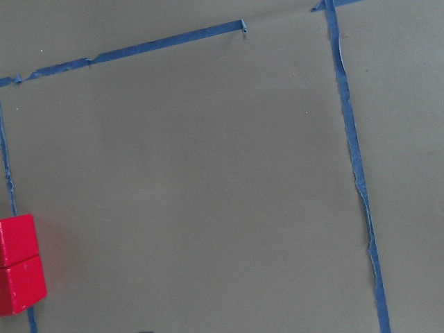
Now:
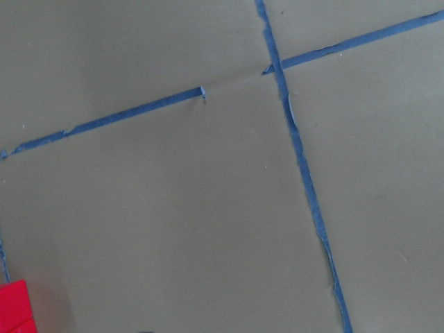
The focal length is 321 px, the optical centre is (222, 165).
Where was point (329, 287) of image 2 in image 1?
[364, 246]
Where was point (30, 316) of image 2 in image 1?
[36, 255]
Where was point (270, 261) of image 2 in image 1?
[301, 214]
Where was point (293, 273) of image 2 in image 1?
[326, 229]
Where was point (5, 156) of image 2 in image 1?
[20, 81]
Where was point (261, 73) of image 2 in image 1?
[311, 10]
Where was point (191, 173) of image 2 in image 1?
[224, 113]
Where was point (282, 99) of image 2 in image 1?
[332, 39]
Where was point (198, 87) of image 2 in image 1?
[239, 20]
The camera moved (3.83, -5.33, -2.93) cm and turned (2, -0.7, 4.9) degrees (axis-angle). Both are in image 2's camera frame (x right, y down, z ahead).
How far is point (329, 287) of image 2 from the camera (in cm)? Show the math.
In image 1: (364, 246)
Lens distortion: small
Corrected for the turn = (364, 246) rotated by (-2, 0.7, -4.9) degrees = (377, 246)
Shift in x = 377 - 329 = 48 px
Pixels from centre = 377 - 222 = 155 px
Depth = (focal length * move right - pixels from centre * move ahead) / shift = (321 * 3.83 - 155 * (-2.93)) / 48 = (1229.43 - (-454.15)) / 48 = 1683.58 / 48 = 35.1 cm
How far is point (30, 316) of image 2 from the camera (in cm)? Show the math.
In image 1: (36, 255)
Lens distortion: small
Corrected for the turn = (36, 255) rotated by (-2, 0.7, -4.9) degrees = (48, 282)
Shift in y = 282 - 316 = -34 px
Pixels from centre = 282 - 165 = 117 px
Depth = (focal length * move down - pixels from centre * move ahead) / shift = (321 * (-5.33) - 117 * (-2.93)) / (-34) = (-1710.93 - (-342.81)) / (-34) = -1368.12 / (-34) = 40.2 cm
